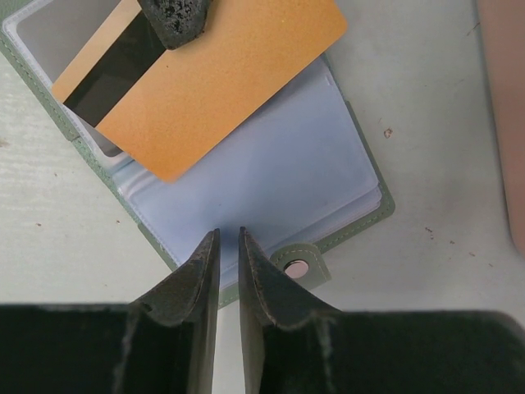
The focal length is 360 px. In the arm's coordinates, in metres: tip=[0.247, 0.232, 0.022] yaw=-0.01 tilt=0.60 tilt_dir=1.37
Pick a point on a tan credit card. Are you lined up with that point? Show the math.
Tan credit card: at (162, 98)
Going straight down, the gripper lands at: (224, 225)
Gap right in the image ≈ -0.025 m
Gap up in the image ≈ 0.056 m
Image right, in the arm's axes = (cos(yaw), sin(yaw)) = (cos(-0.01), sin(-0.01)) = (1.000, -0.010)
Image up, in the arm's axes = (-sin(yaw), cos(yaw)) = (0.010, 1.000)
Move = gap right × image right + gap up × image up = -0.025 × (1.000, -0.010) + 0.056 × (0.010, 1.000) = (-0.024, 0.056) m
Goal = tip + move = (0.247, 0.232) + (-0.024, 0.056) = (0.223, 0.288) m
Length of the move = √((-0.024)² + 0.056²) = 0.061 m
Lined up (within 0.02 m)? 0.061 ≥ 0.02, so no
